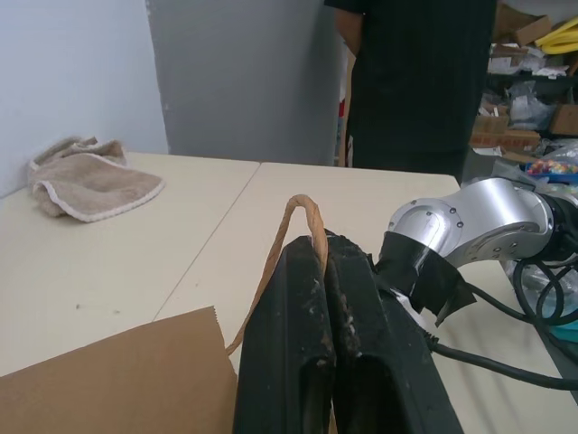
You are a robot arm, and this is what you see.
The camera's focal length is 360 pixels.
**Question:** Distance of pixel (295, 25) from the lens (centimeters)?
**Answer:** About 87.4 centimeters.

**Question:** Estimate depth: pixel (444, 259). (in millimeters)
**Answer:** Around 249 millimeters.

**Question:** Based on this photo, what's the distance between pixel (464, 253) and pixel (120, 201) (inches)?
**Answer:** About 19.7 inches.

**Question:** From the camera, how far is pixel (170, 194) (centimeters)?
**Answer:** It's 60.0 centimeters away.

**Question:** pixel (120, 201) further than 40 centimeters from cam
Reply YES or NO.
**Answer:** YES

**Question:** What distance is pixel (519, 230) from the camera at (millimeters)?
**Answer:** It's roughly 257 millimeters from the lens.

